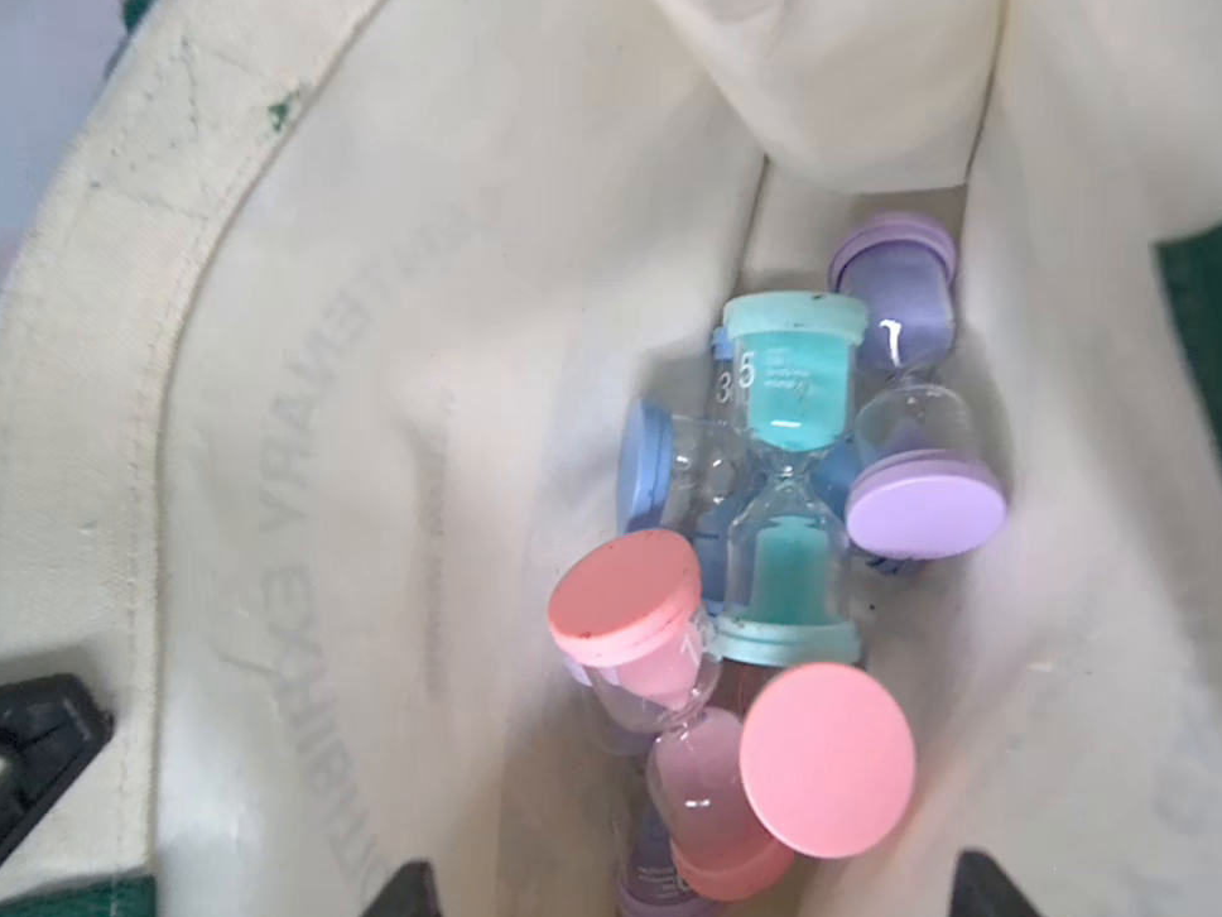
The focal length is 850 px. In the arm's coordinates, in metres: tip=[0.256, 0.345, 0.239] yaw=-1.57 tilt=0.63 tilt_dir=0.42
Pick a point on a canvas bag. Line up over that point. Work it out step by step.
Canvas bag: at (490, 113)
Going straight down, the gripper lands at: (815, 665)
Gap right in the image ≈ -0.068 m
Gap up in the image ≈ 0.123 m
Image right, in the arm's axes = (cos(yaw), sin(yaw)) = (cos(-1.57), sin(-1.57)) = (0.001, -1.000)
Image up, in the arm's axes = (-sin(yaw), cos(yaw)) = (1.000, 0.001)
Move = gap right × image right + gap up × image up = -0.068 × (0.001, -1.000) + 0.123 × (1.000, 0.001) = (0.123, 0.068) m
Target = tip + move = (0.256, 0.345) + (0.123, 0.068) = (0.379, 0.413) m
Length of the move = √(0.123² + 0.068²) = 0.141 m
Lined up to begin with (within 0.02 m)? 0.141 ≥ 0.02, so no
